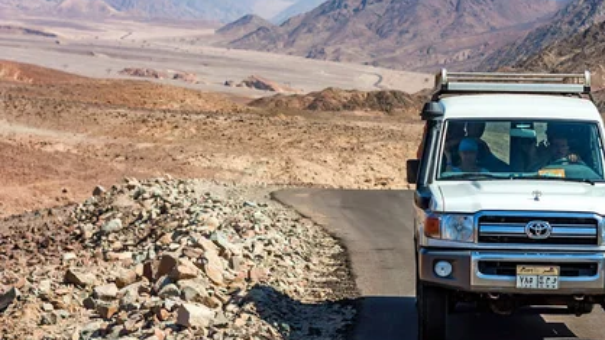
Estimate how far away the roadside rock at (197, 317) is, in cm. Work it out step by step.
Edges: (176, 315), (214, 315)
True size ≈ 38.3 cm
Apparent size = 214 - 176 = 38 px
Focal length ≈ 1080 px
Depth = focal length × true size / apparent size = 1080 × 38.3 / 38 = 1088.5 cm
